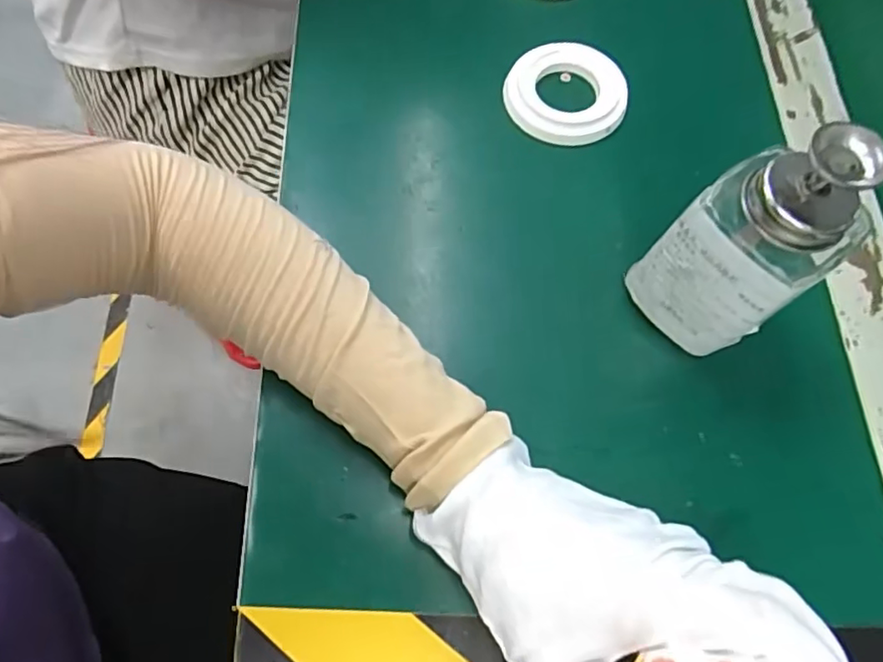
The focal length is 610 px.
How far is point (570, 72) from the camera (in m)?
0.361
